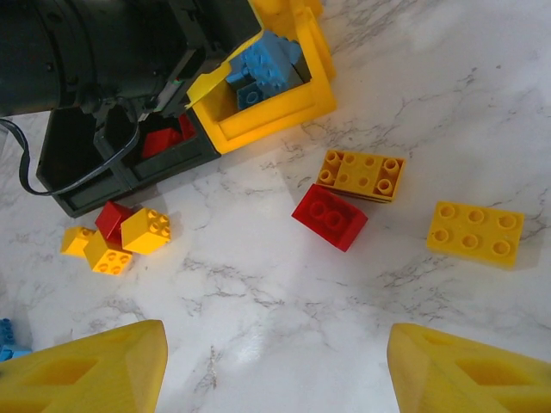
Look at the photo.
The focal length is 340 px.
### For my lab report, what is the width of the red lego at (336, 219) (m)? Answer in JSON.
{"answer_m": 0.030}

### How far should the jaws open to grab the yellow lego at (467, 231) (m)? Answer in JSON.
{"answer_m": 0.032}

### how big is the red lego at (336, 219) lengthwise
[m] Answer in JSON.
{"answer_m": 0.051}

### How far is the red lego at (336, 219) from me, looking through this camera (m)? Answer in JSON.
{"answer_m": 0.254}

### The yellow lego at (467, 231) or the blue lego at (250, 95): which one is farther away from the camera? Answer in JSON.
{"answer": "blue lego"}

